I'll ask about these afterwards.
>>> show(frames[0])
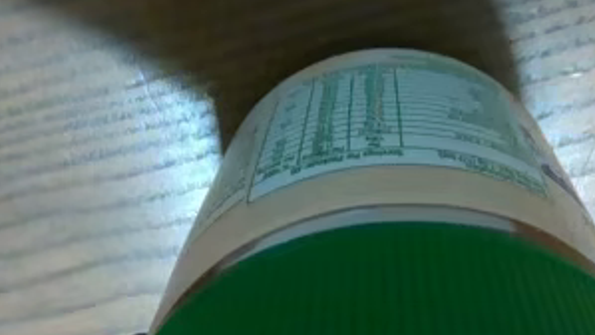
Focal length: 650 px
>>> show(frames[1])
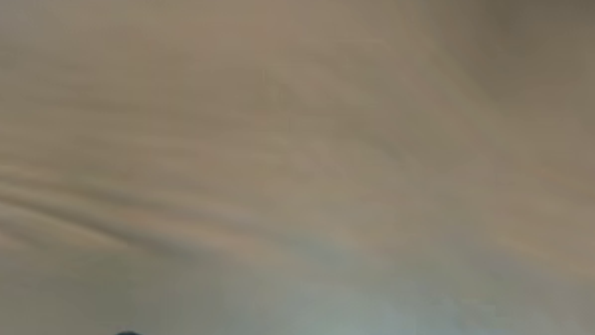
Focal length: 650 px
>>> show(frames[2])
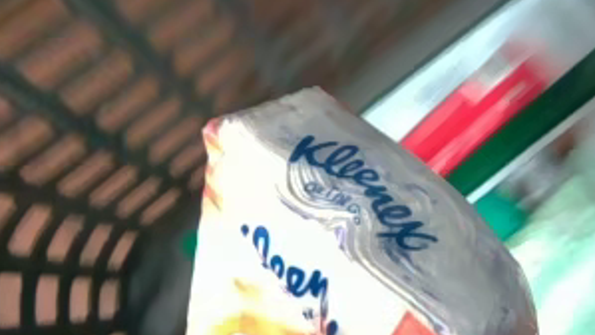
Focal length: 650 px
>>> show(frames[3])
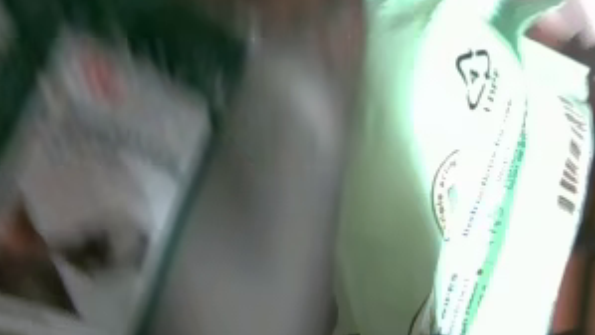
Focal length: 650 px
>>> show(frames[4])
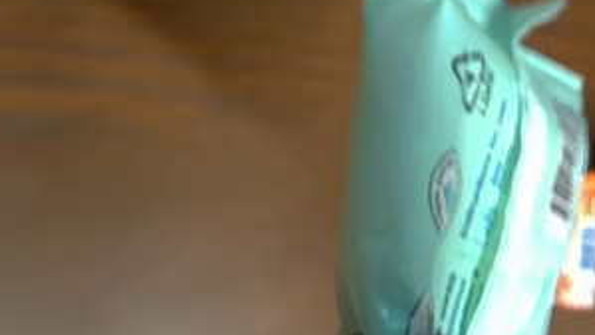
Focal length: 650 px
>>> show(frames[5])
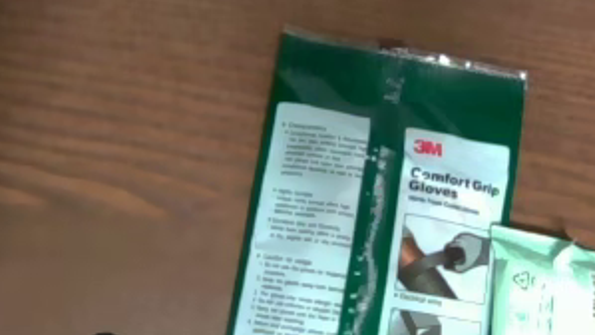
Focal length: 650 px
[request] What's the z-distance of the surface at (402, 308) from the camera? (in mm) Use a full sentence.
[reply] Relative to the camera, the surface at (402, 308) sits at a depth of 319 mm.
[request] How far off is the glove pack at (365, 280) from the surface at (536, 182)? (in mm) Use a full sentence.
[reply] The Euclidean distance from the surface at (536, 182) to the glove pack at (365, 280) measures 112 mm.
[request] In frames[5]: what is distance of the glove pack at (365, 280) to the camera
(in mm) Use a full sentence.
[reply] Along the camera's viewing axis, the glove pack at (365, 280) is 322 mm out.
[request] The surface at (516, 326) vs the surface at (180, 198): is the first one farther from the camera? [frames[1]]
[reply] No
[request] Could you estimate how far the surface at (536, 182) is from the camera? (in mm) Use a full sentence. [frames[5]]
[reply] The camera sees the surface at (536, 182) at a depth of 346 mm.
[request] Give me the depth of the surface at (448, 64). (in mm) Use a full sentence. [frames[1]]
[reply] Measured from the camera, the surface at (448, 64) is 316 mm away.
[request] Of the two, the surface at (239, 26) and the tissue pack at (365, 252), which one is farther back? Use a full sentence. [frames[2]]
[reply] In terms of distance to the camera, between the surface at (239, 26) and the tissue pack at (365, 252) the larger belongs to the surface at (239, 26).
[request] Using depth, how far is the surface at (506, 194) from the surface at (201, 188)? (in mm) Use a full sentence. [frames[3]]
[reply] The straight-line distance between the surface at (506, 194) and the surface at (201, 188) is 163 mm.
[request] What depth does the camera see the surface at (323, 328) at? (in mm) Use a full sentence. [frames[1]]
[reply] The distance between the camera and the surface at (323, 328) comes out to 322 mm.
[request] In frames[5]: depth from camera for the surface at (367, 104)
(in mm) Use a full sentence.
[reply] Measured from the camera, the surface at (367, 104) is 347 mm away.
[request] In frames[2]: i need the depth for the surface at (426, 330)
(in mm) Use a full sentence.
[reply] The camera is separated from the surface at (426, 330) by 75 mm.
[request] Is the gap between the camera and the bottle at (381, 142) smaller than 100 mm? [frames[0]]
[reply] Yes
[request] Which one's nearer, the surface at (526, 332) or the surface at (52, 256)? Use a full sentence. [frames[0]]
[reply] Of the surface at (526, 332) and the surface at (52, 256), the shallower in depth is the surface at (526, 332).
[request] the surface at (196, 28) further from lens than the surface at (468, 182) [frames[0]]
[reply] Yes
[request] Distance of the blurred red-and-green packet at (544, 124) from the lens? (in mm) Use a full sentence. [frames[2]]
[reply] The scene depth at the blurred red-and-green packet at (544, 124) is 317 mm.
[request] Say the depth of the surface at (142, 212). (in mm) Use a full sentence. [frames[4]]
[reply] The scene depth at the surface at (142, 212) is 310 mm.
